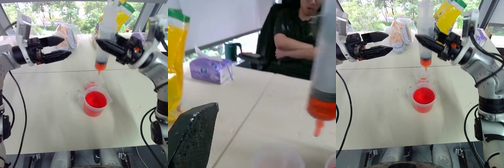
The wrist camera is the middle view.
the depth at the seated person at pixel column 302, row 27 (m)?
1.170 meters
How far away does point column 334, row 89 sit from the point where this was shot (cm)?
19.0 centimeters
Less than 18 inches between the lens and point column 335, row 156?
Yep
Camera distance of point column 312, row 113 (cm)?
20.8 centimeters
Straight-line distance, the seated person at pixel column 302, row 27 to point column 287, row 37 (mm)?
109 millimeters
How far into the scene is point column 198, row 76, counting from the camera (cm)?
66.1 centimeters
